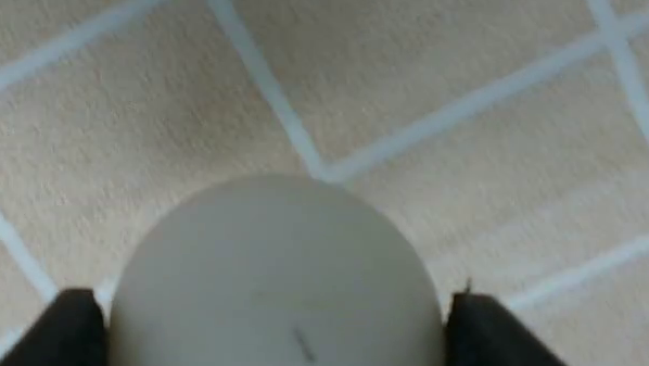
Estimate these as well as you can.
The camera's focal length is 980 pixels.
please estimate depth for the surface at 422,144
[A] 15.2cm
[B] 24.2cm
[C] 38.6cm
A
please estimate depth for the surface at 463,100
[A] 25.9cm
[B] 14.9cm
B
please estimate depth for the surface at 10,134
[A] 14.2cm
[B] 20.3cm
A
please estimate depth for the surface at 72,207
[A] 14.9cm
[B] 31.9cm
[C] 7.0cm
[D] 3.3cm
A
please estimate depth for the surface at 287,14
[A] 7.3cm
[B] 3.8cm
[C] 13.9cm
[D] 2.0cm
C
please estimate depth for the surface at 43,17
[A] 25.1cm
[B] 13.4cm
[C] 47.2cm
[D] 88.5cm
B
